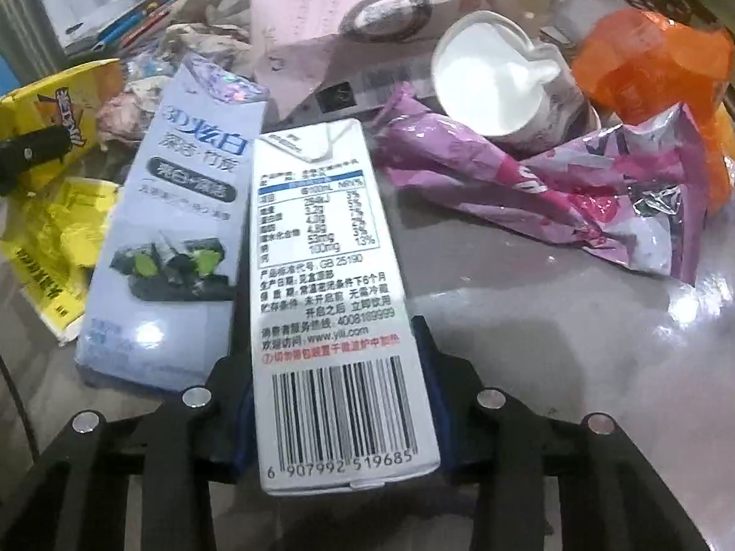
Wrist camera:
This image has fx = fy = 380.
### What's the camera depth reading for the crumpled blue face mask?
Can't see any crumpled blue face mask.

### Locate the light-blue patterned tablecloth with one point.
No light-blue patterned tablecloth in this image.

### Find the pale blue toothpaste box. Give the pixel, then the depth in centimetres.
(x=176, y=236), 11.7cm

### Where in the image do you see a purple foil bag, and how far from the camera (in centimetres)?
(x=558, y=193), 13.0cm

### Do you see a white cup anywhere?
Yes.

